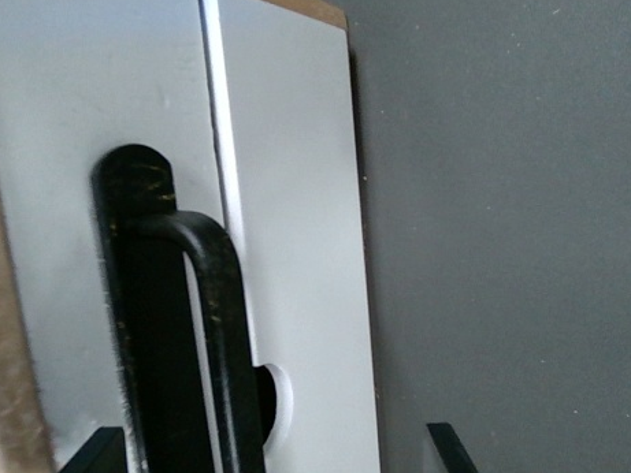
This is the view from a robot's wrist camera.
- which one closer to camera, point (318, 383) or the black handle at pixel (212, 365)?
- The black handle at pixel (212, 365)
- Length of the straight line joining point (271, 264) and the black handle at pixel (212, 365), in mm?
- 68 millimeters
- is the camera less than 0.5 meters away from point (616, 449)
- Yes
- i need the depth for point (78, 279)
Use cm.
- 14.3 centimeters
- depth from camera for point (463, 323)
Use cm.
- 28.4 centimeters
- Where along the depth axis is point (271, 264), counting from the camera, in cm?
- 21.2 centimeters
